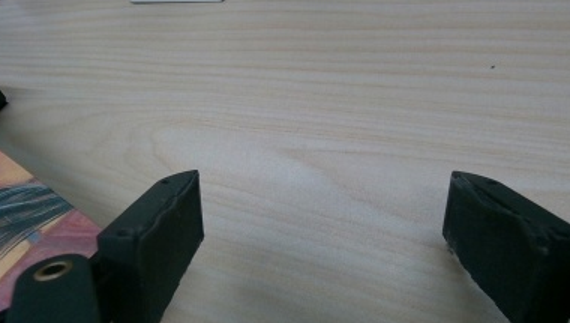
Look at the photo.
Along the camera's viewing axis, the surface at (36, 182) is 11.8 cm out.
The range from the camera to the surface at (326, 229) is 11.5 cm.
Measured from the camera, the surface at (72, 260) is 6.0 cm away.
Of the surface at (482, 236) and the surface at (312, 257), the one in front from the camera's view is the surface at (482, 236).
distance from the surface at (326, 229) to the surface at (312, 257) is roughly 1.1 cm
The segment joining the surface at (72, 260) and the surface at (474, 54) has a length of 16.8 cm.
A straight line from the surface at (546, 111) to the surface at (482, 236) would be 8.4 cm long.
